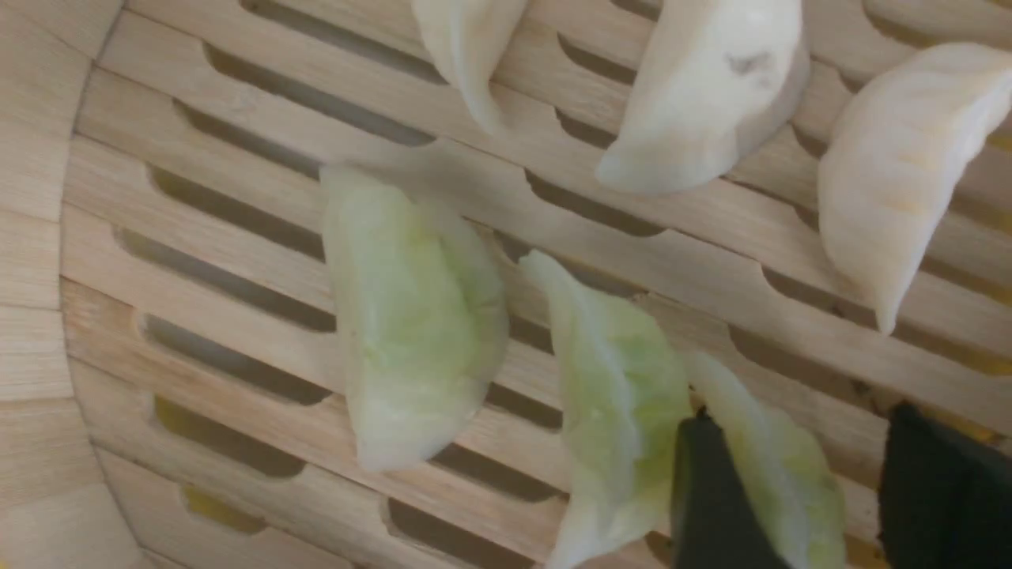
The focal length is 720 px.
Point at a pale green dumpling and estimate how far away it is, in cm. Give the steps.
Pixel: (423, 322)
Endpoints: (403, 192), (440, 450)
Apparent size = √((440 - 403)² + (450 - 192)²) = 261 px
Actual size ≈ 4.8 cm
Distance from the camera = focal length × actual size / apparent size = 720 × 4.8 / 261 = 13.2 cm
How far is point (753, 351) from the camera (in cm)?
13.9
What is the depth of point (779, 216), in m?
0.14
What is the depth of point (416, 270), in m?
0.12
